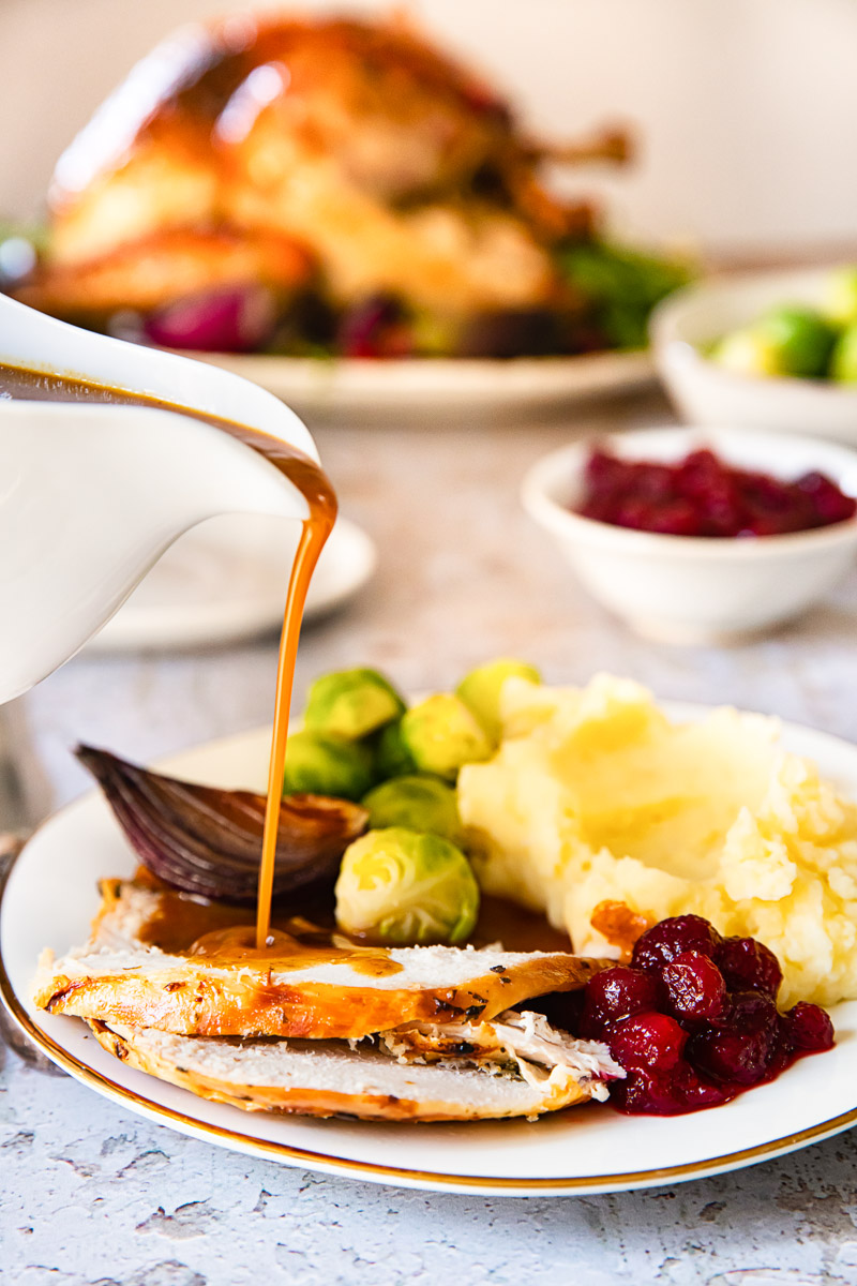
Q1. Compute the real length of the roasted red onion wedge. Say it as you would aloud.
A1. Eight centimetres.

Q2. Teleop here, how wide is the green brussels sprout located at [406, 888] so I can set the jaws? Say it as you would aloud.
A2. Four centimetres.

